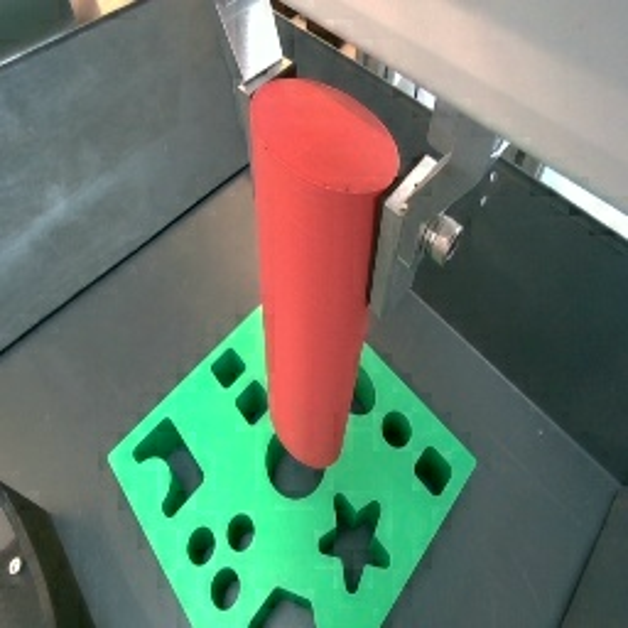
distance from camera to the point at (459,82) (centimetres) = 7.1
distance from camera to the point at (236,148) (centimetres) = 57.2
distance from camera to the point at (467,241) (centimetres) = 40.0
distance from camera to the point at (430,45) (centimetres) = 7.3
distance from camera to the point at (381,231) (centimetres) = 11.6
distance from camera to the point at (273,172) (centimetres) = 11.2
